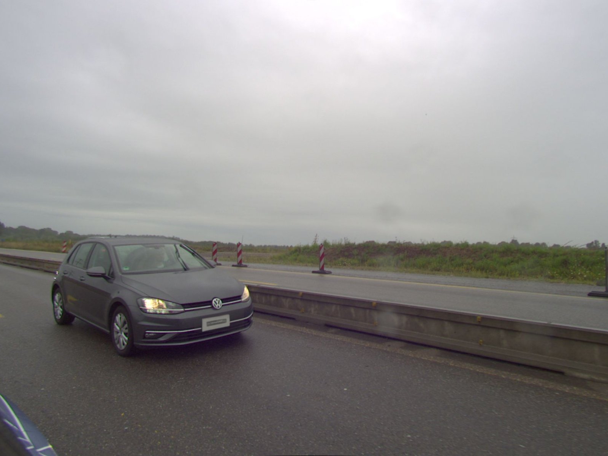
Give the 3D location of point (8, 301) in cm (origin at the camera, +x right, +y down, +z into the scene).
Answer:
(-687, 166, 903)

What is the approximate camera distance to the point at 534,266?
17.6 meters

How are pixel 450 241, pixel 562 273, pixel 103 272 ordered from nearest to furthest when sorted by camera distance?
1. pixel 103 272
2. pixel 562 273
3. pixel 450 241

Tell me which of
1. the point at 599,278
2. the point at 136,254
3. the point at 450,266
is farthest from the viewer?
the point at 450,266

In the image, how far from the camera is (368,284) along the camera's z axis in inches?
469

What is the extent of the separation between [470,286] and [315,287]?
4.94 metres

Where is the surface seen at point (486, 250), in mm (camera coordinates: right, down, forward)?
(9871, 1178, 20222)

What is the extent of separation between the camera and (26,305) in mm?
8581

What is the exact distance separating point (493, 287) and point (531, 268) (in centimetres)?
771

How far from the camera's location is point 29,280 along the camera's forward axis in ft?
44.9

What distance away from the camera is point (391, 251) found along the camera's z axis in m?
23.9

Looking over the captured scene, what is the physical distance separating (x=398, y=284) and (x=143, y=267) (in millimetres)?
7949

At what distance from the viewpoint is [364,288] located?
1111 centimetres

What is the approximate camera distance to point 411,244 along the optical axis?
24.4 m

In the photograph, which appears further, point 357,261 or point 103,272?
point 357,261

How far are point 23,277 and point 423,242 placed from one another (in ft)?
65.8

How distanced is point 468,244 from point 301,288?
46.9ft

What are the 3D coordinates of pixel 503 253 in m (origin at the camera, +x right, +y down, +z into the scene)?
(10.45, 1.29, 19.54)

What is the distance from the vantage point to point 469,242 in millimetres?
21926

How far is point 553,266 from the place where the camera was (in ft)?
55.7

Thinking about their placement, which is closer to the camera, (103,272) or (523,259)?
(103,272)

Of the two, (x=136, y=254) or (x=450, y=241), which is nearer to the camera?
(x=136, y=254)

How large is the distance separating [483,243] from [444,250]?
236 cm
